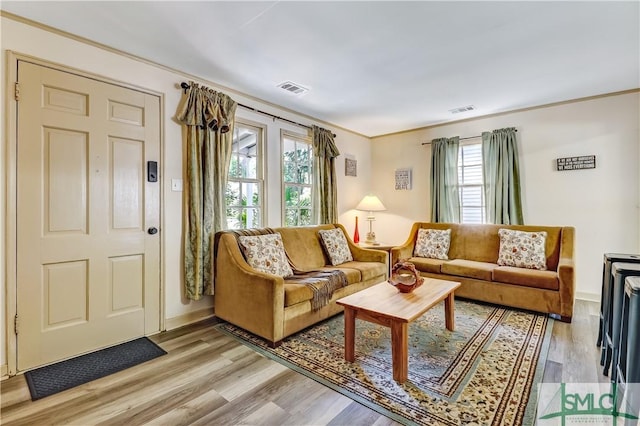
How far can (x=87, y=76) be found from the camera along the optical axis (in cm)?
237

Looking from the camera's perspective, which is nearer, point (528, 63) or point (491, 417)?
point (491, 417)

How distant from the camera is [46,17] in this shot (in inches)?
82.1

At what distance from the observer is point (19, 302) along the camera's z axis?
208cm

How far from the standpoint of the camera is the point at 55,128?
87.7 inches

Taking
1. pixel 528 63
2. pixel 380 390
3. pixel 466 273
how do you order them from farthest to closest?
pixel 466 273
pixel 528 63
pixel 380 390

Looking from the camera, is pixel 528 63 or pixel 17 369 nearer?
pixel 17 369

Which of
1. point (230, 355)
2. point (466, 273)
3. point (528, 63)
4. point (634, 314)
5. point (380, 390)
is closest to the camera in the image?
point (634, 314)

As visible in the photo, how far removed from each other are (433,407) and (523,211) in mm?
3322

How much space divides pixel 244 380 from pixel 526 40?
10.7ft

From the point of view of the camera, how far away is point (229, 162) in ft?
10.6

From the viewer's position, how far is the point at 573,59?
2707mm

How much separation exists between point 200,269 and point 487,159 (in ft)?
12.9

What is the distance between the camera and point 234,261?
9.06 ft

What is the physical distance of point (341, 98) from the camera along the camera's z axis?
12.0ft

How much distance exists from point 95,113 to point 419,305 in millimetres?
2874

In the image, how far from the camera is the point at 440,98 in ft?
12.0

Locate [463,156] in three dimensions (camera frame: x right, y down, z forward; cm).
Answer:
(215, -85, 459)

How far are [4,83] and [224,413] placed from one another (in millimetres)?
2532

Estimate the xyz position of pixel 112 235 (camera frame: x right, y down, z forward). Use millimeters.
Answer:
(-1687, 183, 2490)

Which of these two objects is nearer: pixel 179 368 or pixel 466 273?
pixel 179 368

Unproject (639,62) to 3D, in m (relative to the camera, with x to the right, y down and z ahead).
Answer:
(2.89, -1.36, 2.77)

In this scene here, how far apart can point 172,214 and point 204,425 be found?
1.84 metres
